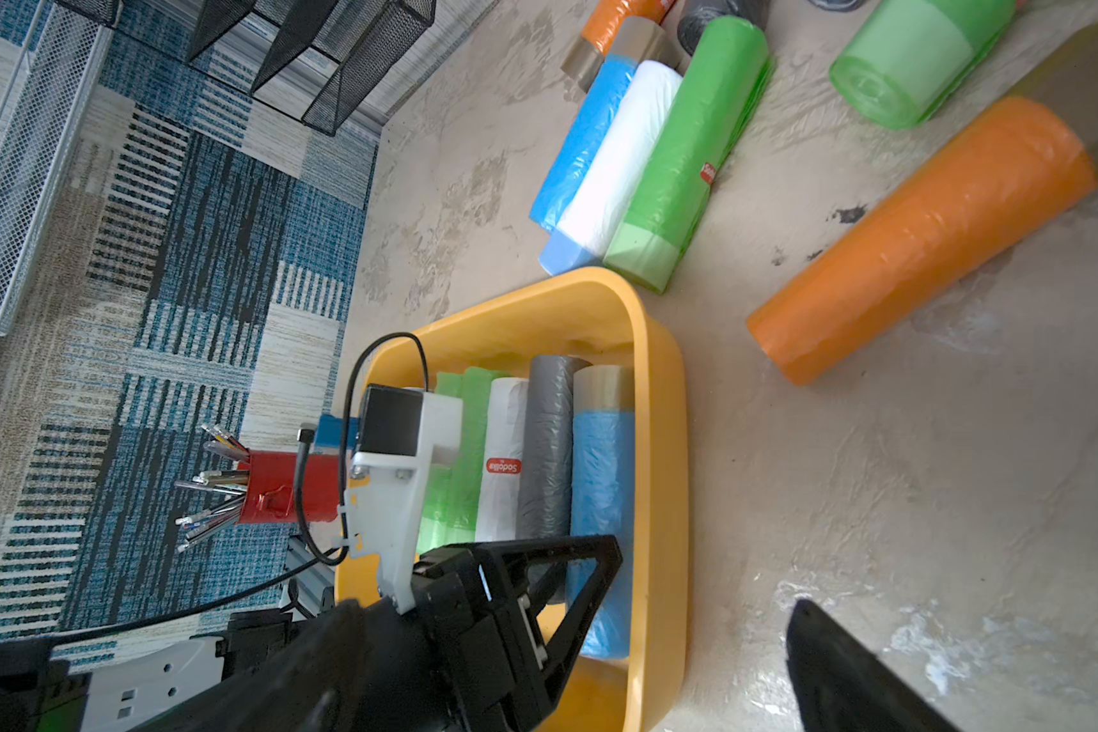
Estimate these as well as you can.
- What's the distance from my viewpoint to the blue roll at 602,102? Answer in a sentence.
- In this image, the depth of the blue roll at 602,102 is roughly 317 mm.
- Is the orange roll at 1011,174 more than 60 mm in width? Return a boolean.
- false
